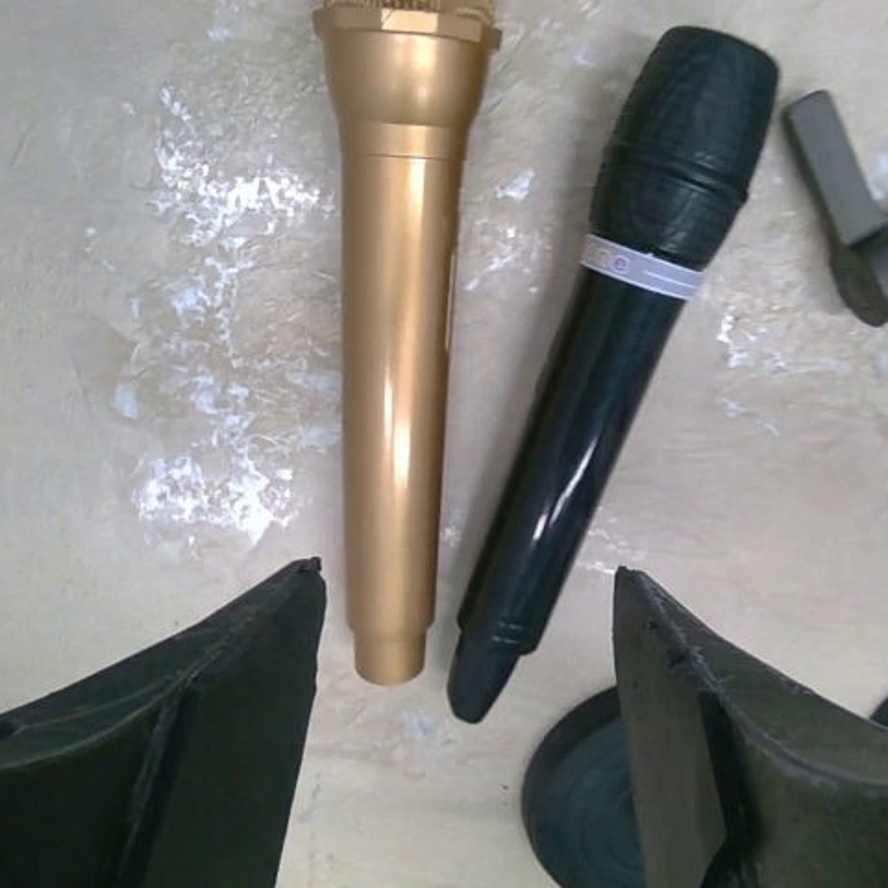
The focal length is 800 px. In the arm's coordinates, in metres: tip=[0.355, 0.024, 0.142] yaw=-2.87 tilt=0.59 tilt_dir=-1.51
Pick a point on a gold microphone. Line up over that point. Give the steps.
Gold microphone: pixel (398, 352)
Spot straight below the gripper: (435, 444)
Gap right in the picture ≈ -0.011 m
Gap up in the picture ≈ 0.029 m
Picture right, in the arm's axes = (cos(yaw), sin(yaw)) = (cos(-2.87), sin(-2.87)) = (-0.963, -0.268)
Picture up, in the arm's axes = (-sin(yaw), cos(yaw)) = (0.268, -0.963)
Move = gap right * picture right + gap up * picture up = -0.011 * (-0.963, -0.268) + 0.029 * (0.268, -0.963) = (0.018, -0.025) m
Goal = tip + move = (0.355, 0.024) + (0.018, -0.025) = (0.373, -0.001) m
Length of the move = sqrt(0.018^2 + (-0.025)^2) = 0.031 m
Lined up before the move (within 0.02 m)? 0.031 >= 0.02, so no
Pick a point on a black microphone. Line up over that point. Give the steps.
Black microphone: pixel (604, 352)
Spot straight below the gripper: (435, 444)
Gap right in the picture ≈ 0.050 m
Gap up in the picture ≈ 0.028 m
Picture right, in the arm's axes = (cos(yaw), sin(yaw)) = (cos(-2.87), sin(-2.87)) = (-0.963, -0.268)
Picture up, in the arm's axes = (-sin(yaw), cos(yaw)) = (0.268, -0.963)
Move = gap right * picture right + gap up * picture up = 0.050 * (-0.963, -0.268) + 0.028 * (0.268, -0.963) = (-0.041, -0.040) m
Goal = tip + move = (0.355, 0.024) + (-0.041, -0.040) = (0.314, -0.016) m
Length of the move = sqrt((-0.041)^2 + (-0.040)^2) = 0.057 m
Lined up before the move (within 0.02 m)? 0.057 >= 0.02, so no
